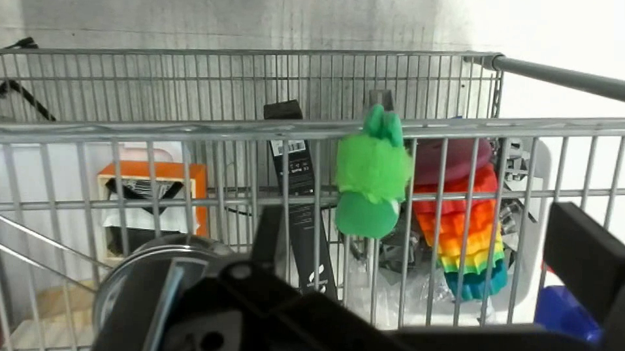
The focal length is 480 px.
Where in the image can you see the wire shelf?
(189, 129)

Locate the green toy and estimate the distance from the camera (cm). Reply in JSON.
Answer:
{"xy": [371, 165], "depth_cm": 29.6}

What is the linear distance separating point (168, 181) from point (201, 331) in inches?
23.19

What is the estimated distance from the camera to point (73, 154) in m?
0.736

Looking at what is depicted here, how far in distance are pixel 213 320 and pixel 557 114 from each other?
1.128 m

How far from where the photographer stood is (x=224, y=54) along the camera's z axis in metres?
0.961

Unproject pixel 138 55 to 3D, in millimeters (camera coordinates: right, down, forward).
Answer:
(-342, -236, 958)

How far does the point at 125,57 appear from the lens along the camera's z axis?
0.960 meters

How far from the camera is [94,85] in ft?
3.200

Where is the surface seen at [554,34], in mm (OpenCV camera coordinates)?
(521, -303, 1007)

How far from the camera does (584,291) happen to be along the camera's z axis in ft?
0.445

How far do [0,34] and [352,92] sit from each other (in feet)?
2.248

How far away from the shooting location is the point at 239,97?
99.8 cm

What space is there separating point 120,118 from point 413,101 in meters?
0.612

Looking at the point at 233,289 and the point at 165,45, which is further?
the point at 165,45

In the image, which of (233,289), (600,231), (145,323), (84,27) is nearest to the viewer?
(145,323)

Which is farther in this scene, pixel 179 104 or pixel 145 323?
pixel 179 104

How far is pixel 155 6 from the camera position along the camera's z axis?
937 millimetres

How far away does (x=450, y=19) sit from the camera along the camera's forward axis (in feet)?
3.223
